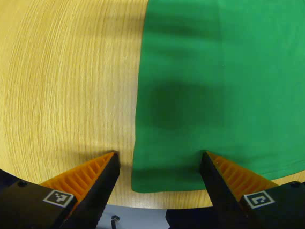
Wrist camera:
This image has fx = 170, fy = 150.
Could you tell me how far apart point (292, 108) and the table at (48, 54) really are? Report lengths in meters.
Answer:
about 0.264 meters
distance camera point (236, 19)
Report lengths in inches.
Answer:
about 5.3 inches
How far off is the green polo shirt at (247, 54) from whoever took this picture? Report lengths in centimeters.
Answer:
about 13.7 centimeters
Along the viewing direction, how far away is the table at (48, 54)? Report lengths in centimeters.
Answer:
about 14.5 centimeters
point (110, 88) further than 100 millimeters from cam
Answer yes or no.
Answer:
yes
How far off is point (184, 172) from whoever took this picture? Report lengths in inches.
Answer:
about 5.7 inches
